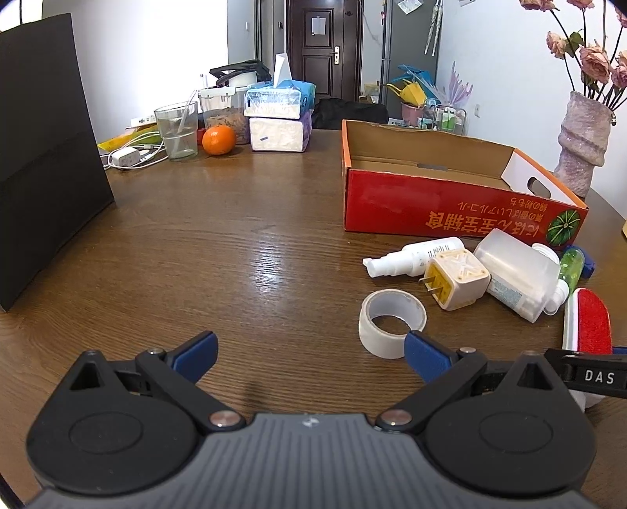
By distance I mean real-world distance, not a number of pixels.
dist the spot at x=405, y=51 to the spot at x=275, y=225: 302.0cm
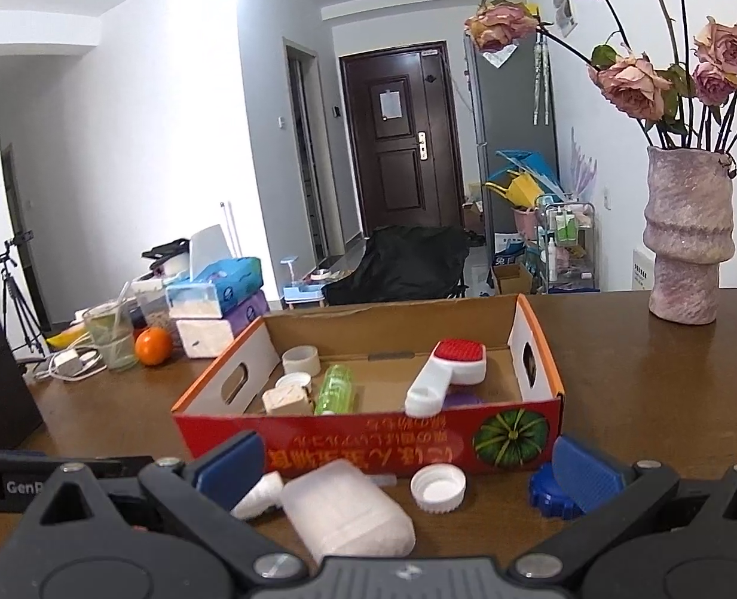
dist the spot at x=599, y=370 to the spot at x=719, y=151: 32.7cm
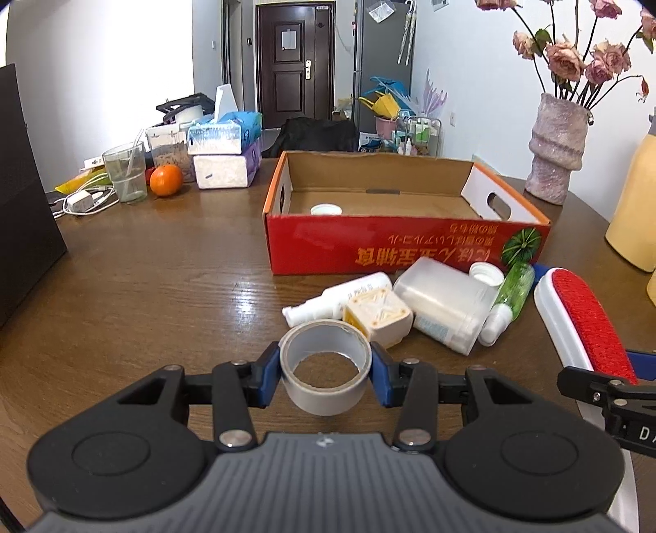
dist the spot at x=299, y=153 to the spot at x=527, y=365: 42.0cm
